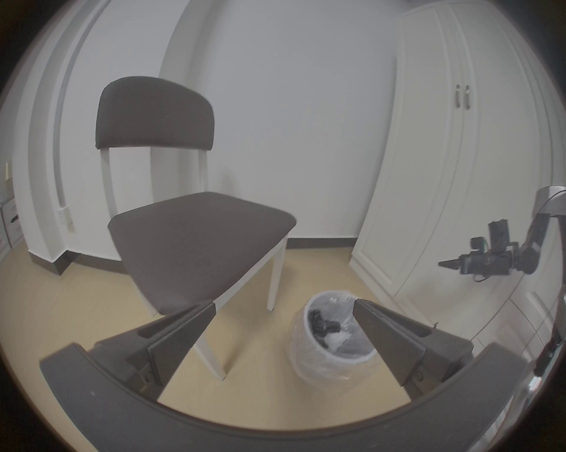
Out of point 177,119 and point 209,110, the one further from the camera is point 209,110.
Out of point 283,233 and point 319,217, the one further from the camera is point 319,217.
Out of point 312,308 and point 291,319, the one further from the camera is point 291,319.
